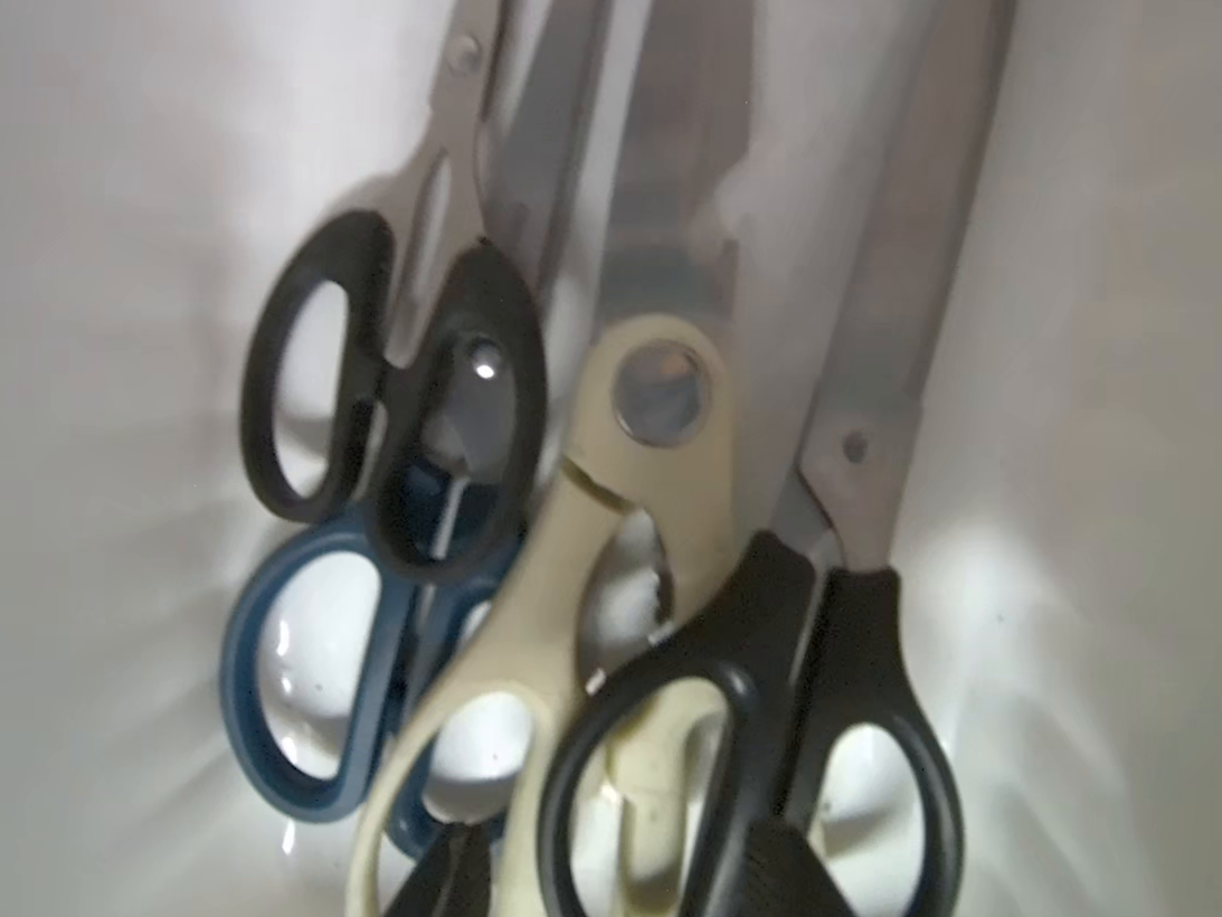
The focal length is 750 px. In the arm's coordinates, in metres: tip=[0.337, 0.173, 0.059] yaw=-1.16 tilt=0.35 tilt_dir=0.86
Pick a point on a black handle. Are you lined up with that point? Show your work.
Black handle: at (349, 252)
Spot straight below the gripper: (633, 745)
Gap right in the picture ≈ -0.050 m
Gap up in the picture ≈ 0.073 m
Picture right, in the arm's axes = (cos(yaw), sin(yaw)) = (cos(-1.16), sin(-1.16)) = (0.399, -0.917)
Picture up, in the arm's axes = (-sin(yaw), cos(yaw)) = (0.917, 0.399)
Move = gap right × picture right + gap up × picture up = -0.050 × (0.399, -0.917) + 0.073 × (0.917, 0.399) = (0.047, 0.075) m
Goal = tip + move = (0.337, 0.173) + (0.047, 0.075) = (0.384, 0.248) m
Distance to move = √(0.047² + 0.075²) = 0.089 m
Lined up (within 0.02 m)? 0.089 ≥ 0.02, so no
